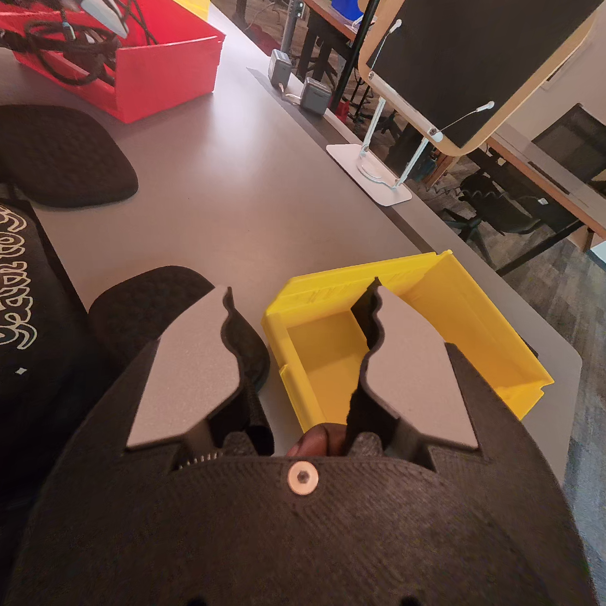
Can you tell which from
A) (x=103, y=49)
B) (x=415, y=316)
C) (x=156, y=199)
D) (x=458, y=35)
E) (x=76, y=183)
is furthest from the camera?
(x=458, y=35)

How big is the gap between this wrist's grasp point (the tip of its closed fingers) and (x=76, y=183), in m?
0.349

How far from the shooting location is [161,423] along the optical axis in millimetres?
63

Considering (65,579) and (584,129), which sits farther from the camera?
(584,129)

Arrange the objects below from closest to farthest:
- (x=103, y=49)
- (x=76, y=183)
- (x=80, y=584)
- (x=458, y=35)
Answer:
(x=80, y=584)
(x=76, y=183)
(x=103, y=49)
(x=458, y=35)

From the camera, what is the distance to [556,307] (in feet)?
7.475

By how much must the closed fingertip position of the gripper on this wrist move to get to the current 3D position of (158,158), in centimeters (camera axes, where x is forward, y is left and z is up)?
(26.4, 23.2, 22.4)

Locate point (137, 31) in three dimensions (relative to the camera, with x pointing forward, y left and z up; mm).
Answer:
(534, 347, 571)

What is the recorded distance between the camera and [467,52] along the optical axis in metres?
0.442

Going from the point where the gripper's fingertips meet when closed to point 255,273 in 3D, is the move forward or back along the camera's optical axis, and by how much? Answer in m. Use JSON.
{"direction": "forward", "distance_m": 0.218}

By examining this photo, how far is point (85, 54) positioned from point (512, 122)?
260.82 inches

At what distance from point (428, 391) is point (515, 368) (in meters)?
0.364

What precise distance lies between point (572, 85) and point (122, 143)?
6898 millimetres

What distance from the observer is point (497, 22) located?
413mm

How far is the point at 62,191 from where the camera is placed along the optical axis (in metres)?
0.298

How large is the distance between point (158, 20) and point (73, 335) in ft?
2.225

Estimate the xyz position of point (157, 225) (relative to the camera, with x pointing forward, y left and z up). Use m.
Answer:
(0.343, 0.197, 0.105)

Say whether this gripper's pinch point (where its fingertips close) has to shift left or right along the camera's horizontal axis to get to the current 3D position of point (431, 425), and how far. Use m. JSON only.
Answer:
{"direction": "right", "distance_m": 0.032}

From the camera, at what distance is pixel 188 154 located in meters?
0.440

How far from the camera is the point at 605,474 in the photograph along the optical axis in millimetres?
1427

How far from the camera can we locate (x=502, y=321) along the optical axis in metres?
0.338

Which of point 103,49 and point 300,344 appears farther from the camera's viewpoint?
point 103,49

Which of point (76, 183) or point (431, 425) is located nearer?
point (431, 425)

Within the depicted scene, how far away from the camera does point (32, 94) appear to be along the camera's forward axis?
38.0 cm

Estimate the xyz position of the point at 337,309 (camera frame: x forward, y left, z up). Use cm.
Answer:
(36.0, -4.9, -1.0)

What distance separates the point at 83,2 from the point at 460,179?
144.60 inches

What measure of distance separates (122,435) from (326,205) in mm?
518
